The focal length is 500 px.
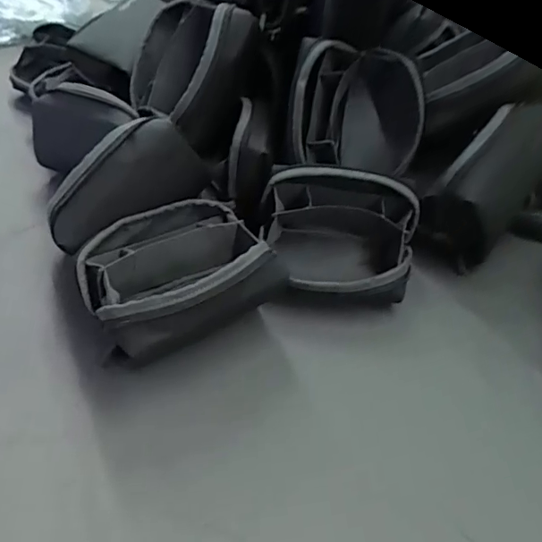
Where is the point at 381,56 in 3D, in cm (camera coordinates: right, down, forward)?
(12.0, -23.3, 54.2)

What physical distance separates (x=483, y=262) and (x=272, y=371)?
291 mm

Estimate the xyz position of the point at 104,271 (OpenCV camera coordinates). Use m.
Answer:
(-0.142, 0.000, 0.426)

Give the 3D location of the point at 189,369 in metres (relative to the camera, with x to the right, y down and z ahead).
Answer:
(-0.083, 0.100, 0.506)

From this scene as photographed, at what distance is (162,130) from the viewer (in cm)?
46.8

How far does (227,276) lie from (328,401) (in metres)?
0.207

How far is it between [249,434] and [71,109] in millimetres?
447

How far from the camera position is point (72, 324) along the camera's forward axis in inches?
19.80

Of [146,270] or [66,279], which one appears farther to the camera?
[66,279]

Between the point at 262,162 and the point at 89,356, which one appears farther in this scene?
the point at 262,162

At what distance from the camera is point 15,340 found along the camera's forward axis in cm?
49.6

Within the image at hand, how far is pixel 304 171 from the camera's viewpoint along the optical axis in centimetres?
52.6

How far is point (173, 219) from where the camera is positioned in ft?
1.659

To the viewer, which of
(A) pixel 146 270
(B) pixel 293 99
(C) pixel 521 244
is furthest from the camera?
(C) pixel 521 244

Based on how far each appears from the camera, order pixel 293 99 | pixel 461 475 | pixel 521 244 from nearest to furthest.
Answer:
1. pixel 461 475
2. pixel 293 99
3. pixel 521 244

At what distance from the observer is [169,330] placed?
0.402 metres

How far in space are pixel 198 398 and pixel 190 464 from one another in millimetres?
66

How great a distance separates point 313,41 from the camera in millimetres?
545

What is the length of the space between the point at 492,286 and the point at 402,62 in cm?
27.8

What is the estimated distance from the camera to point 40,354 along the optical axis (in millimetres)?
485

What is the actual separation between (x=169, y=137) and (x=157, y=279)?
0.133 m

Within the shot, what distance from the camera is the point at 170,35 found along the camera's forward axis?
0.608 metres

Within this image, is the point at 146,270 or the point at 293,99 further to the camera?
the point at 293,99
